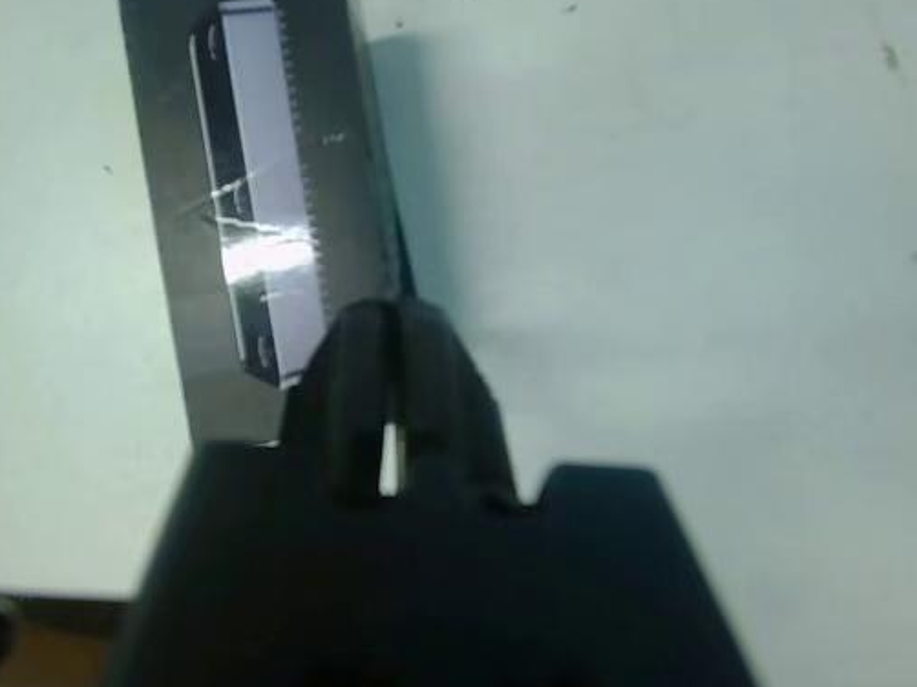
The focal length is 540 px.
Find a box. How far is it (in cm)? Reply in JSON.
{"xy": [243, 37], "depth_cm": 12.5}
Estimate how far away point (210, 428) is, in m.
0.131
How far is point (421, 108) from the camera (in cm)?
16.4
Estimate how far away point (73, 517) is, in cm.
19.7
